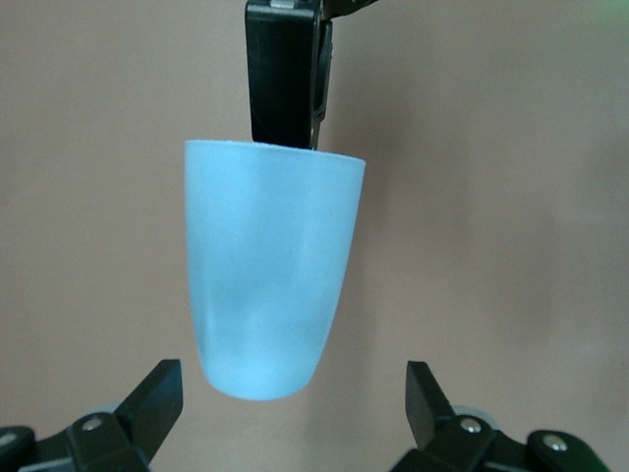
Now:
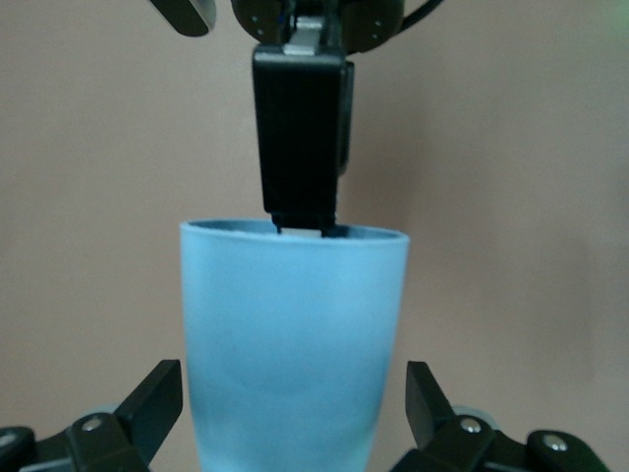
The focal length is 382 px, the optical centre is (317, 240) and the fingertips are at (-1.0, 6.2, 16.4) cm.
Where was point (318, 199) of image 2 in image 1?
[296, 131]
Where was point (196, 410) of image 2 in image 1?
[197, 319]
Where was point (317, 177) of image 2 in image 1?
[295, 113]
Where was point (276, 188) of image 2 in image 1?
[262, 119]
